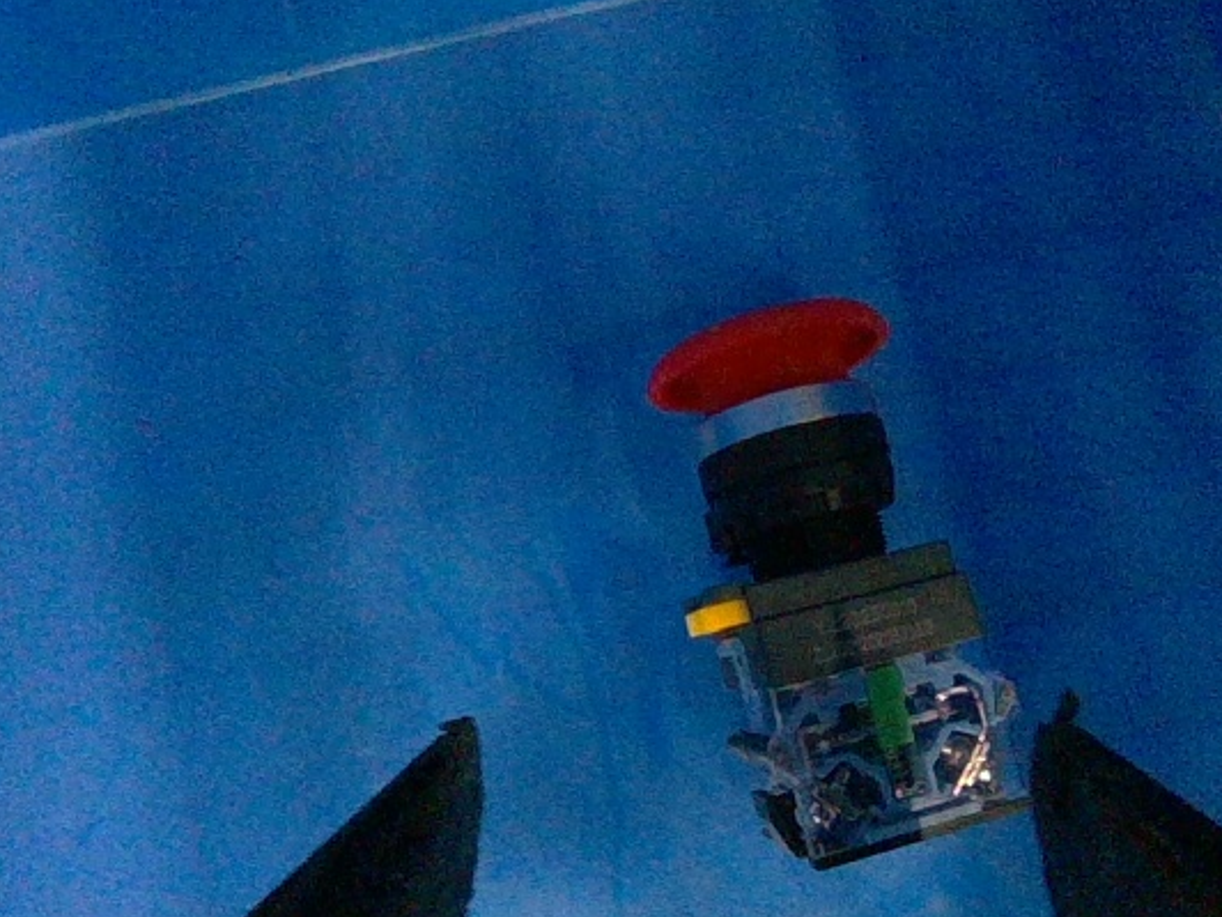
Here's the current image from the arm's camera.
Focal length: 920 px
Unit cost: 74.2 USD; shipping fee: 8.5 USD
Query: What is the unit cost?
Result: The unit cost is 74.2 USD.
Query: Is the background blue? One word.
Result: Yes
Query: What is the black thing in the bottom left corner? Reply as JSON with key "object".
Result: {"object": "gripper finger"}
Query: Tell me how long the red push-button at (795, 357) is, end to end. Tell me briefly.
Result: The object referred to as the red push-button at (795, 357) is roughly 4.1 centimeters long.
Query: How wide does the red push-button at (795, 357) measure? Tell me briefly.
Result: The span of the red push-button at (795, 357) from edge to edge is 1.3 centimeters.
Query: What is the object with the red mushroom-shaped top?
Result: A push-button switch
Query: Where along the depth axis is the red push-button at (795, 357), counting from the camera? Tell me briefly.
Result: The distance from the camera to the red push-button at (795, 357) is 14.6 centimeters.
